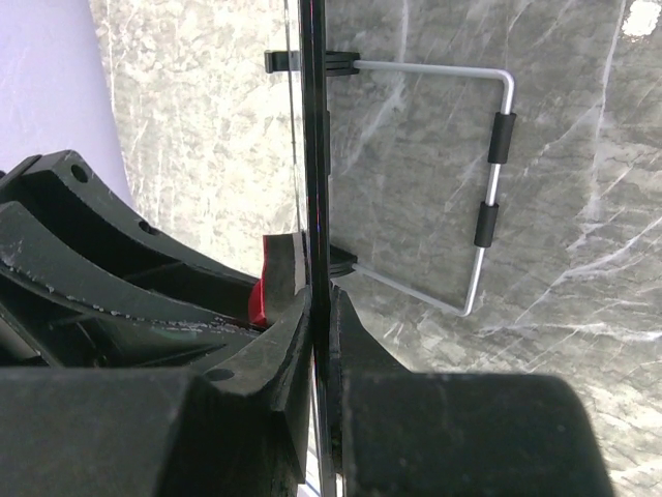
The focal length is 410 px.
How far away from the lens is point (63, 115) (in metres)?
0.547

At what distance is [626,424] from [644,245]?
10.9 centimetres

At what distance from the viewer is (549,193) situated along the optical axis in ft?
0.699

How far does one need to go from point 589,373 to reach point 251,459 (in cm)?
24.1

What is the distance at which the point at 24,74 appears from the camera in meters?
0.499

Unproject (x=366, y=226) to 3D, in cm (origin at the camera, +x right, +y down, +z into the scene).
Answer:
(2.1, -1.5, 31.1)

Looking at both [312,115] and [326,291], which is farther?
[326,291]

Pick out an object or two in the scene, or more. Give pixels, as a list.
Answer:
- bent wire stand (494,184)

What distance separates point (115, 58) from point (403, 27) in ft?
1.410

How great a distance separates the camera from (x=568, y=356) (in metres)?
0.238

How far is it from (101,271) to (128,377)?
0.120m

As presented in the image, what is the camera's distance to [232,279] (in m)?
0.178

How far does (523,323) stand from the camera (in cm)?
25.0

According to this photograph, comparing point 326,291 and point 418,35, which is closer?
point 326,291

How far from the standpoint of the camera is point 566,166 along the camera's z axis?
0.203 meters

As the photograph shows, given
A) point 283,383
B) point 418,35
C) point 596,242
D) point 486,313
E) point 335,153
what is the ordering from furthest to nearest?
point 335,153 > point 486,313 > point 418,35 > point 596,242 > point 283,383

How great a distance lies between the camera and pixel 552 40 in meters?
0.188

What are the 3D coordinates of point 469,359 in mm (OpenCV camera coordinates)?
(92, 81, 289)
